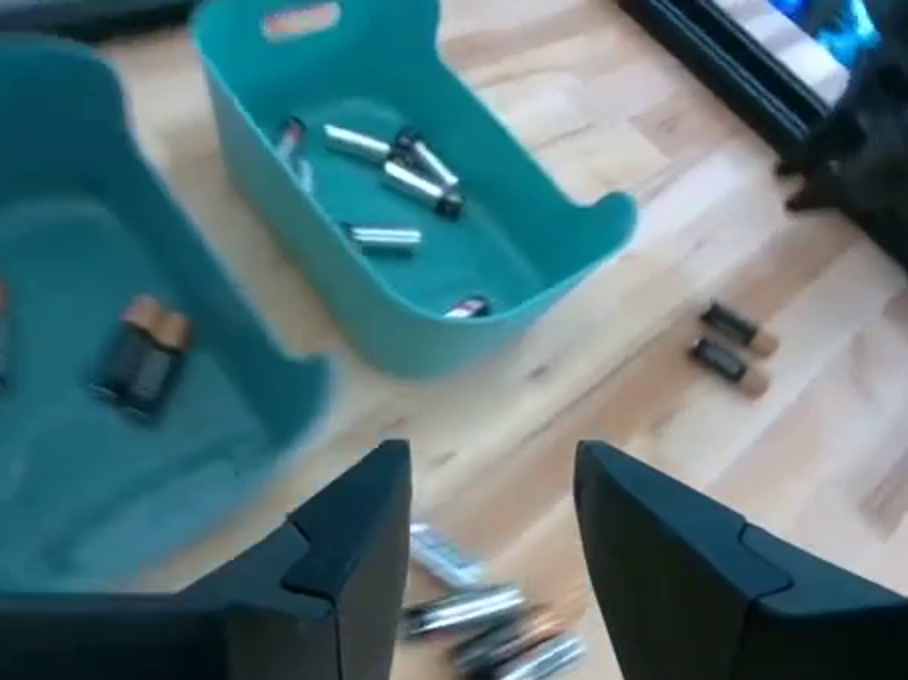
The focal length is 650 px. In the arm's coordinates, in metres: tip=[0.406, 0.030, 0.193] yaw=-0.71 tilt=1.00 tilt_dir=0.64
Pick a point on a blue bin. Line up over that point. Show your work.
Blue bin: at (37, 507)
Spot straight below the gripper: (313, 669)
Error right in the picture ≈ -0.112 m
Error up in the picture ≈ 0.050 m
Picture right, in the arm's axes = (cos(yaw), sin(yaw)) = (cos(-0.71), sin(-0.71)) = (0.758, -0.652)
Picture up, in the arm's axes = (-sin(yaw), cos(yaw)) = (0.652, 0.758)
Move = error right × picture right + error up × picture up = -0.112 × (0.758, -0.652) + 0.050 × (0.652, 0.758) = (-0.052, 0.111) m
Goal = tip + move = (0.406, 0.030) + (-0.052, 0.111) = (0.354, 0.141) m
Distance to move = √((-0.052)² + 0.111²) = 0.123 m
Already lined up (within 0.02 m)? 0.123 ≥ 0.02, so no
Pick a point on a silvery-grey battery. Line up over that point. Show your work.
Silvery-grey battery: at (481, 607)
Spot straight below the gripper: (313, 669)
Error right in the picture ≈ 0.064 m
Error up in the picture ≈ 0.024 m
Picture right, in the arm's axes = (cos(yaw), sin(yaw)) = (cos(-0.71), sin(-0.71)) = (0.758, -0.652)
Picture up, in the arm's axes = (-sin(yaw), cos(yaw)) = (0.652, 0.758)
Move = error right × picture right + error up × picture up = 0.064 × (0.758, -0.652) + 0.024 × (0.652, 0.758) = (0.064, -0.024) m
Goal = tip + move = (0.406, 0.030) + (0.064, -0.024) = (0.470, 0.006) m
Distance to move = √(0.064² + (-0.024)²) = 0.068 m
Already lined up (within 0.02 m)? 0.068 ≥ 0.02, so no
